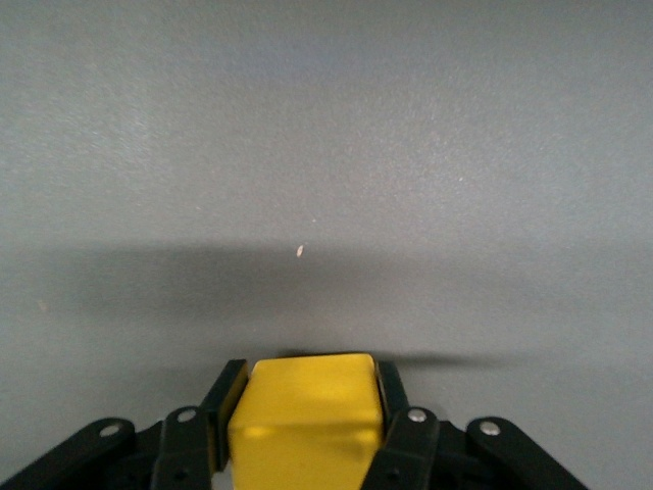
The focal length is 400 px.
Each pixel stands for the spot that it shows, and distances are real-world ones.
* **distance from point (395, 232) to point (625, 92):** 0.112 m
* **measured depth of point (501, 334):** 0.177 m
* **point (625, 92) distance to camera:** 0.163 m
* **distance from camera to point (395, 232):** 0.171 m
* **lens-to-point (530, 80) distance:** 0.163 m
